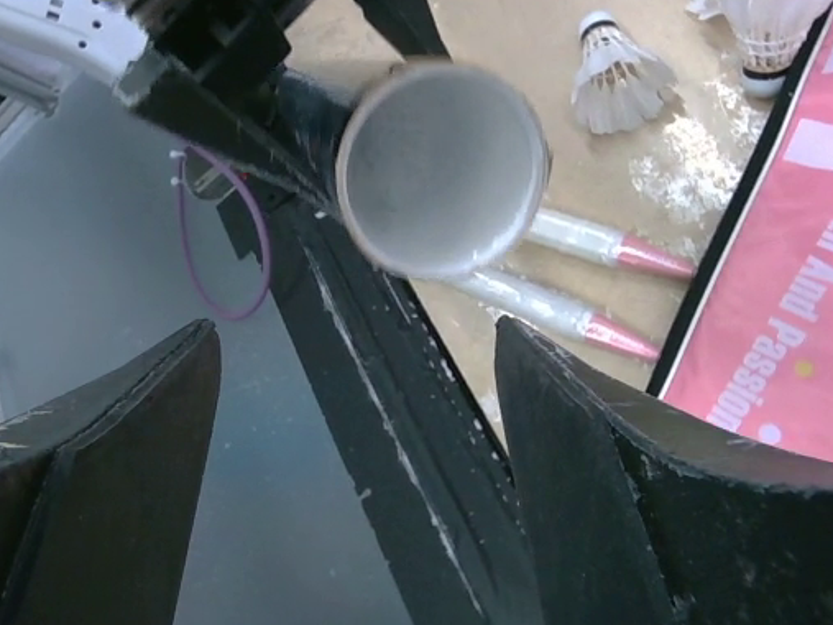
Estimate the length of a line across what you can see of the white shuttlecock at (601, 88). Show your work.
Real size: about 5.7 cm
Edges: (577, 116), (638, 46)
Size in the image = sqrt((638 - 577)^2 + (116 - 46)^2) = 93 px
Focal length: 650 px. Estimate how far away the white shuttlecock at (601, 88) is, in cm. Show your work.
Depth = focal length * real size / size in the image = 650 * 5.7 / 93 = 39.8 cm
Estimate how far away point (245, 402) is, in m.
0.56
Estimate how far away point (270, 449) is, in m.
0.53
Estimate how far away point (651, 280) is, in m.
0.41
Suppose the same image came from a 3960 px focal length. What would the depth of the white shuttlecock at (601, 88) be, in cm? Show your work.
Depth = focal length * real size / size in the image = 3960 * 5.7 / 93 = 242.7 cm
